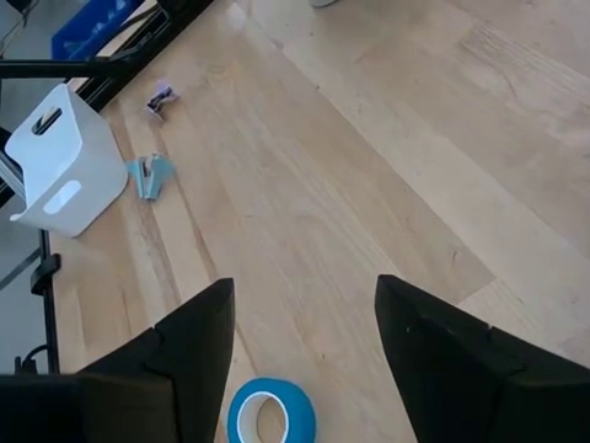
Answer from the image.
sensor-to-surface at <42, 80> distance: 291 centimeters
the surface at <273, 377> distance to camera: 32 centimeters
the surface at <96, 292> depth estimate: 46 centimeters
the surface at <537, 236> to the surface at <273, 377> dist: 21 centimeters
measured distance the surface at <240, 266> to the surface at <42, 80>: 337 centimeters
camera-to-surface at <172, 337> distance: 7 centimeters
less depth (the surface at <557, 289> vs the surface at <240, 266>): the surface at <557, 289>
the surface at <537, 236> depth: 27 centimeters
